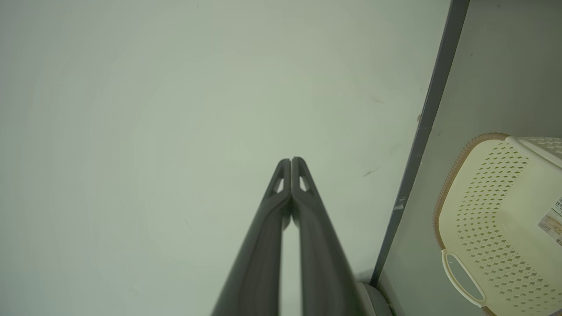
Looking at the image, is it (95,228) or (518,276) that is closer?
(518,276)

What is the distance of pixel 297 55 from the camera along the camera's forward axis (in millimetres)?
484

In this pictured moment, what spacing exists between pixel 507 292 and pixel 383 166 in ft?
1.391

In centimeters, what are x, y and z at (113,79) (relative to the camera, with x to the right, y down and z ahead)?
(-36.1, -16.5, 45.1)

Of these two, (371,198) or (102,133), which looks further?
(371,198)

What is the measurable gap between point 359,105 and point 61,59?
0.675m

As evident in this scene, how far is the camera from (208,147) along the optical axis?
590 mm

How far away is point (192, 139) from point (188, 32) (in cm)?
25.1

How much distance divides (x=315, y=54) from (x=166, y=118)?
1.253ft

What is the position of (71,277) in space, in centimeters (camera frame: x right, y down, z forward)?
(-83.1, 48.0, 80.5)

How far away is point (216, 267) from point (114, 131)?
0.694 m

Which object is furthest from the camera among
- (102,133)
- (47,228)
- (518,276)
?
(47,228)

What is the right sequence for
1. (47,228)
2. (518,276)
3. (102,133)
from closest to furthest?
1. (518,276)
2. (102,133)
3. (47,228)

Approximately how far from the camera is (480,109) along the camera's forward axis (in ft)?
1.545

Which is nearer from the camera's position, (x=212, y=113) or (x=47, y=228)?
(x=212, y=113)

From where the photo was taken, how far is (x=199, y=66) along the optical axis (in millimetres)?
469

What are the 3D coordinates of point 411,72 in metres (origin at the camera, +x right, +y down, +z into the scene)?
(0.326, -0.211, 0.539)

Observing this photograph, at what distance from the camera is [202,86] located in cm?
49.5

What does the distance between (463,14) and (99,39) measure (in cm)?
77.5

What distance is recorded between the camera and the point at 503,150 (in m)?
0.351

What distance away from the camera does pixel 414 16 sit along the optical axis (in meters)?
0.464

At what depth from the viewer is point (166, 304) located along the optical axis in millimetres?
1059

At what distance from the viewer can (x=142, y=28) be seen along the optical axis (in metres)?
0.410
